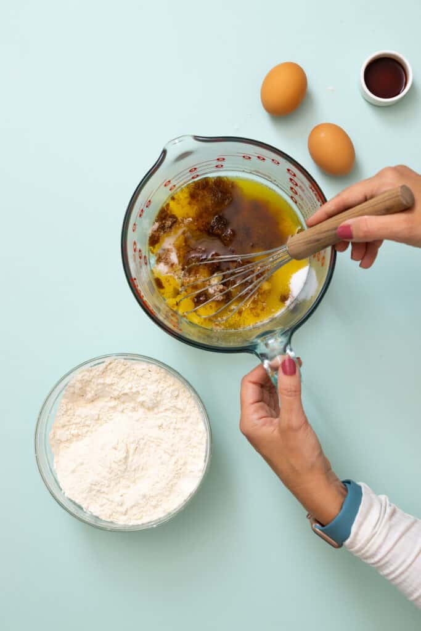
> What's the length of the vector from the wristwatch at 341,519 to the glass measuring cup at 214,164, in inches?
Roughly 14.2 inches
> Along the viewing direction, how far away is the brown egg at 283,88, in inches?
Roughly 33.9 inches
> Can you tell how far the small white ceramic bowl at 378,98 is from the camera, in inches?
Roughly 34.6 inches
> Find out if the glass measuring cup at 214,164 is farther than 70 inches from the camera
No
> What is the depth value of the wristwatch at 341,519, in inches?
Roughly 30.9 inches
